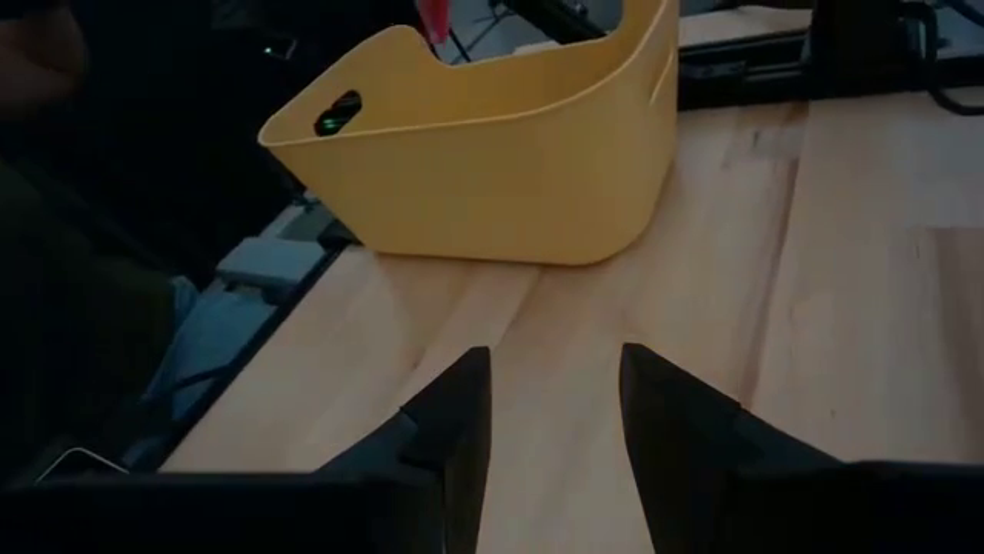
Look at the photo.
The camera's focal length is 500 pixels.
Projected onto the approach axis, the distance from the fingertips to the yellow bin seen at [497, 160] comes to 0.165 m.
From the wrist cam's viewpoint, getting the tool on the yellow bin seen at [497, 160] means going up.
The sideways correction needed to align the end effector with the yellow bin seen at [497, 160] is 0.010 m left.
